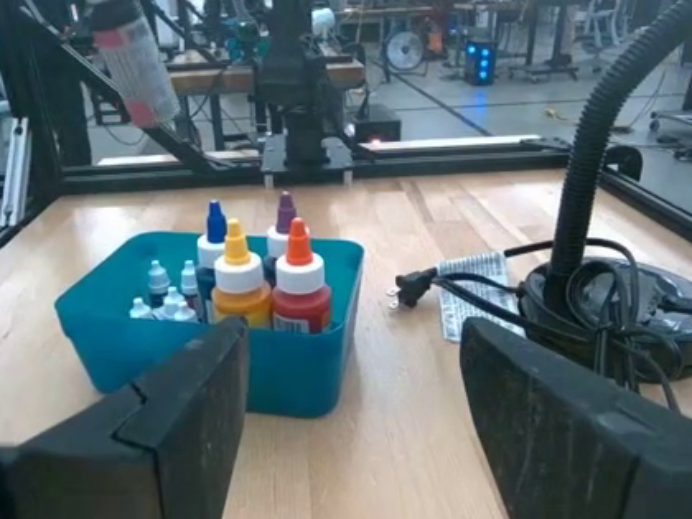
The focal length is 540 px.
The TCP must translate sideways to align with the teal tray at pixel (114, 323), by 12.3 cm to the left.
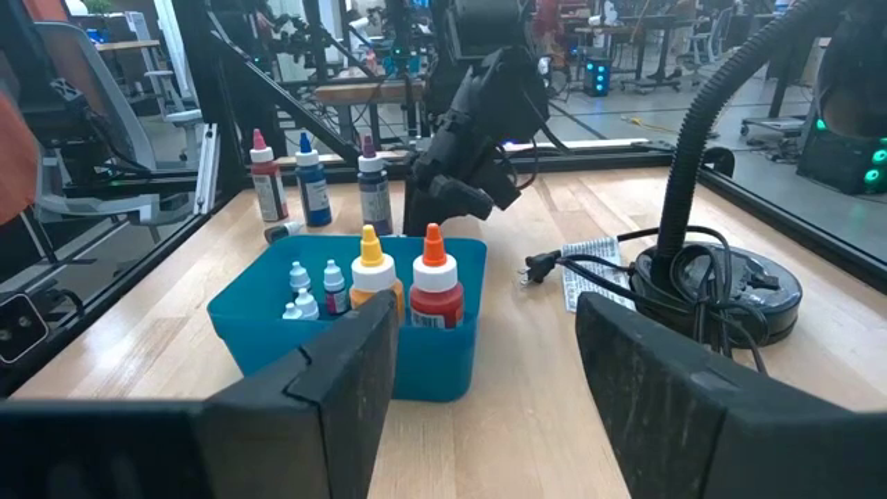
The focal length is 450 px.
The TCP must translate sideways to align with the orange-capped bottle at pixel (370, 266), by 5.7 cm to the left.
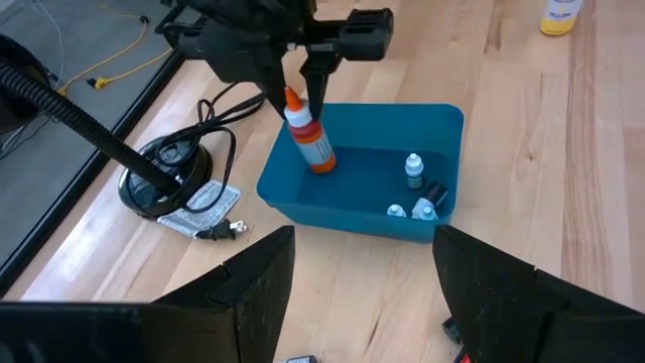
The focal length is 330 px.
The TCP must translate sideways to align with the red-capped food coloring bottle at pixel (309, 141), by 2.8 cm to the left.
